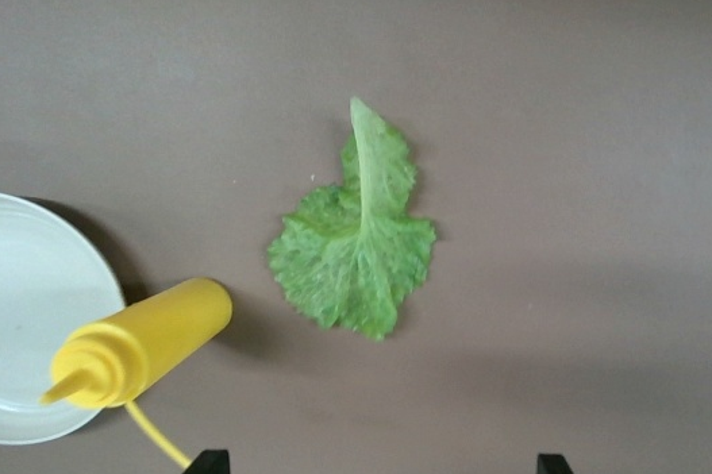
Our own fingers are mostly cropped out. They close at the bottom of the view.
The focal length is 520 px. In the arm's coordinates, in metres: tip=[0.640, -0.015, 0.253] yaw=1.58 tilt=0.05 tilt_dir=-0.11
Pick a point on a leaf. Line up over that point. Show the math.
Leaf: at (351, 253)
Spot straight below the gripper: (407, 297)
Offset right in the image ≈ -0.040 m
Offset up in the image ≈ 0.037 m
Image right, in the arm's axes = (cos(yaw), sin(yaw)) = (cos(1.58), sin(1.58)) = (-0.009, 1.000)
Image up, in the arm's axes = (-sin(yaw), cos(yaw)) = (-1.000, -0.009)
Move = offset right * image right + offset up * image up = -0.040 * (-0.009, 1.000) + 0.037 * (-1.000, -0.009) = (-0.037, -0.040) m
Goal = tip + move = (0.640, -0.015) + (-0.037, -0.040) = (0.603, -0.055) m
Length of the move = sqrt((-0.037)^2 + (-0.040)^2) = 0.054 m
Lined up already (within 0.02 m)? 0.054 >= 0.02, so no
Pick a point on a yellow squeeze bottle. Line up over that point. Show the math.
Yellow squeeze bottle: at (119, 354)
Spot straight below the gripper: (407, 297)
Offset right in the image ≈ -0.145 m
Offset up in the image ≈ 0.003 m
Image right, in the arm's axes = (cos(yaw), sin(yaw)) = (cos(1.58), sin(1.58)) = (-0.009, 1.000)
Image up, in the arm's axes = (-sin(yaw), cos(yaw)) = (-1.000, -0.009)
Move = offset right * image right + offset up * image up = -0.145 * (-0.009, 1.000) + 0.003 * (-1.000, -0.009) = (-0.002, -0.145) m
Goal = tip + move = (0.640, -0.015) + (-0.002, -0.145) = (0.638, -0.160) m
Length of the move = sqrt((-0.002)^2 + (-0.145)^2) = 0.145 m
Lined up already (within 0.02 m)? 0.145 >= 0.02, so no
